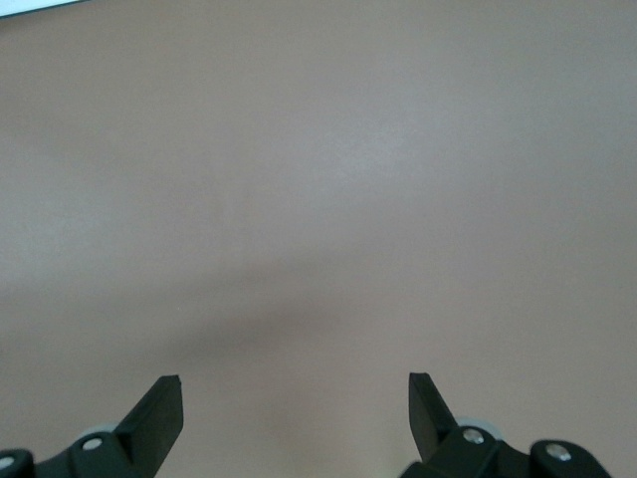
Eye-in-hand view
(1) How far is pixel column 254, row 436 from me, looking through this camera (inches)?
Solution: 26.7 in
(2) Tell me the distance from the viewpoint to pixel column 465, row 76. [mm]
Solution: 606 mm
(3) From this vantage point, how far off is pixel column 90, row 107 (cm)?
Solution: 62.5 cm
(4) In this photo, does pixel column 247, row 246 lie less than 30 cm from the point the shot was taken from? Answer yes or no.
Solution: no
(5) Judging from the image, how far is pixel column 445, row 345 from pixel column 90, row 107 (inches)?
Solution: 28.0 in
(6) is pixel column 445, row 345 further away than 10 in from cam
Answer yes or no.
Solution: yes
